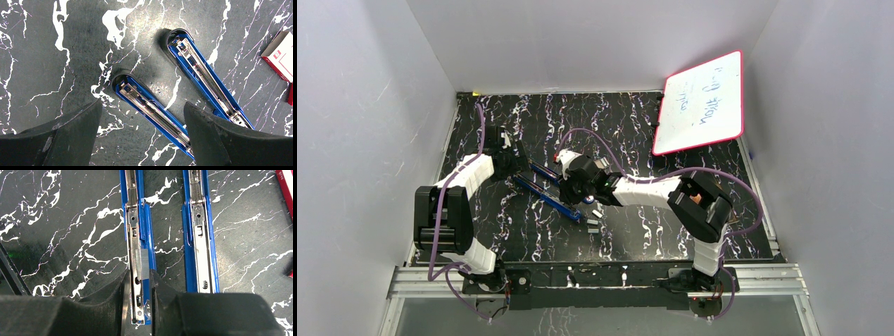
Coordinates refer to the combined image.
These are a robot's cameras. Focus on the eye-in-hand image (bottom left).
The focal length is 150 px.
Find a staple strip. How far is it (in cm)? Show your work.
Position in the image: (141, 263)
Endpoints: (141, 249), (143, 279)
Apparent span = √((143 − 141)² + (279 − 249)²) = 30 px
Physical span ≈ 3.3 cm
Depth = focal length × physical span / apparent span = 150 × 3.3 / 30 = 16.5 cm
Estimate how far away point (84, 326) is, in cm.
5.0
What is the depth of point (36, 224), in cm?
24.2
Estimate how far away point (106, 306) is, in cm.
6.5
